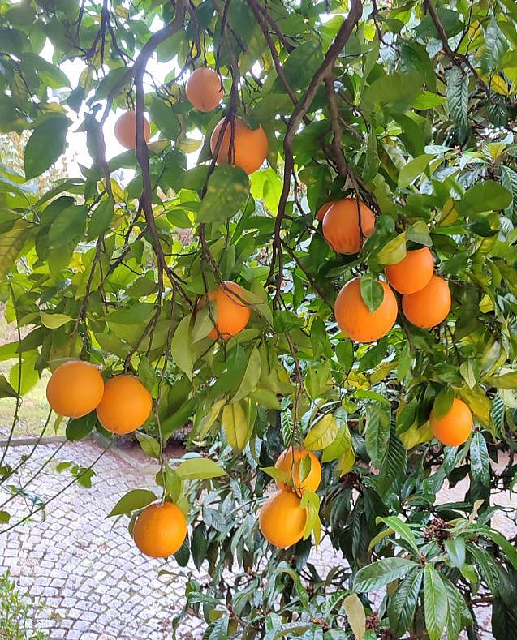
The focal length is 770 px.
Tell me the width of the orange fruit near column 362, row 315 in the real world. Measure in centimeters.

7.4

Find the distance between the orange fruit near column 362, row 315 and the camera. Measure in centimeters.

90.2

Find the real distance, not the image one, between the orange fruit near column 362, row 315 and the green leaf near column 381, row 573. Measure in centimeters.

76.5

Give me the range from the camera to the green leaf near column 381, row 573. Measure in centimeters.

147.6

